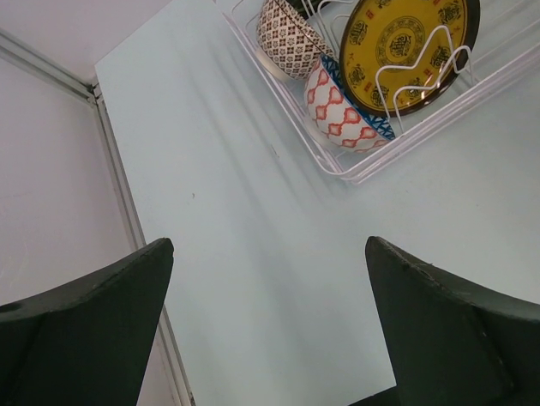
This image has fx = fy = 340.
what is distance of pixel (275, 282) to the camera
Tell me briefly.
Close to 16.6 in.
what is distance of pixel (72, 292) to the camera
Tell me briefly.
Close to 3.4 in.
what is distance of pixel (291, 183) to the camera
Tell me briefly.
Close to 17.4 in.
what is distance of pixel (267, 167) to the camera
Tell me briefly.
Close to 18.2 in.
